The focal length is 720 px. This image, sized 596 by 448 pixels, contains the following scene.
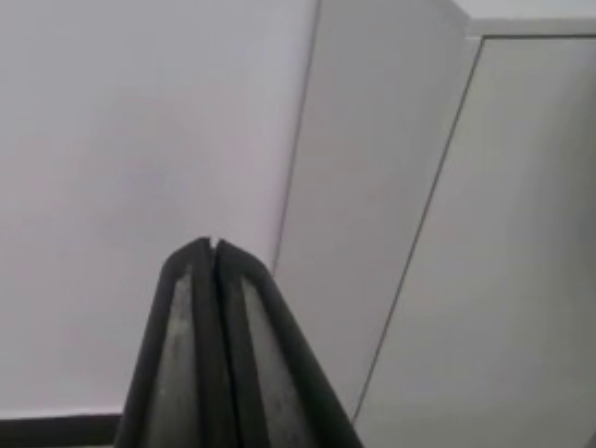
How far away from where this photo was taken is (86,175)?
2.330ft

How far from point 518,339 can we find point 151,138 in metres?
0.374

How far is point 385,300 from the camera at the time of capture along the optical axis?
52.3cm

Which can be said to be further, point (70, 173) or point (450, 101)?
point (70, 173)

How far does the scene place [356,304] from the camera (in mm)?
583

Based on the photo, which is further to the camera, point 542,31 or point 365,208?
point 365,208

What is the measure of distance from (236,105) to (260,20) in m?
0.084

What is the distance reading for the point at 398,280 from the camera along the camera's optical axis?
0.502m

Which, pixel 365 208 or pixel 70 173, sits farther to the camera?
pixel 70 173

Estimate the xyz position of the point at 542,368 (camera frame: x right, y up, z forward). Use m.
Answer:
(0.189, -0.116, 0.606)

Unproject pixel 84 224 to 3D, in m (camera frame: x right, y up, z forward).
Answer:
(-0.229, 0.001, 0.746)

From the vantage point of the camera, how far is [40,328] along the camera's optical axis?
0.829 metres

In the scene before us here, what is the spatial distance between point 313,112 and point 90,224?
0.261 meters

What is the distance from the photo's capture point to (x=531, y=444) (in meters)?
0.693

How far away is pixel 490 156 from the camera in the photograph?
445 mm

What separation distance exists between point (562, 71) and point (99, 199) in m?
0.466

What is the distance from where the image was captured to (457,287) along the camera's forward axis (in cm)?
51.2
